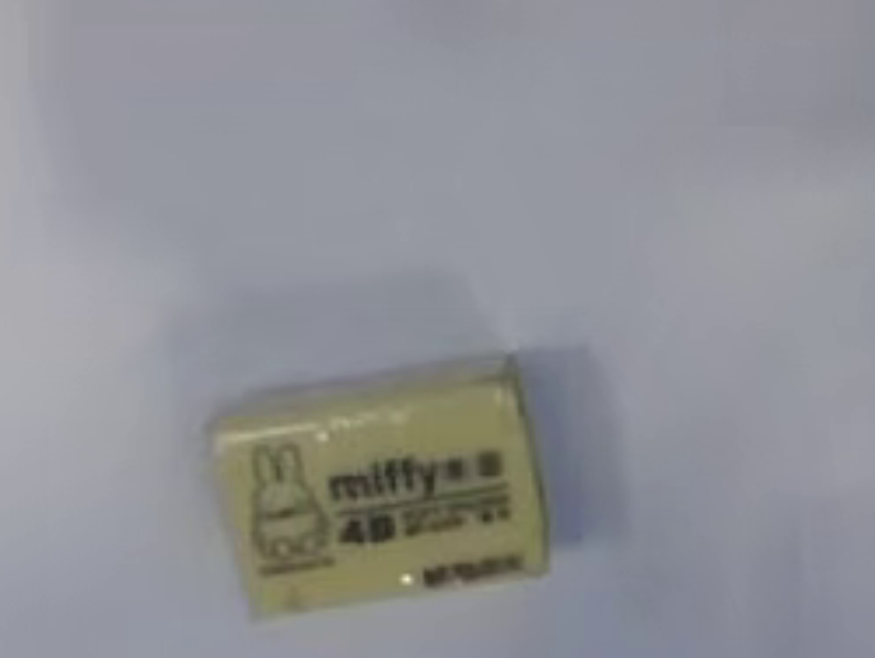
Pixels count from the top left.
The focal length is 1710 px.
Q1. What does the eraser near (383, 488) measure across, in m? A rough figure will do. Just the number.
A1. 0.02

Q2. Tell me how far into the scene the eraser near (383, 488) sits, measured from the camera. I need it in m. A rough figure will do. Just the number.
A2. 0.18

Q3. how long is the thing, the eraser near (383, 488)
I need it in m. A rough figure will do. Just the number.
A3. 0.03

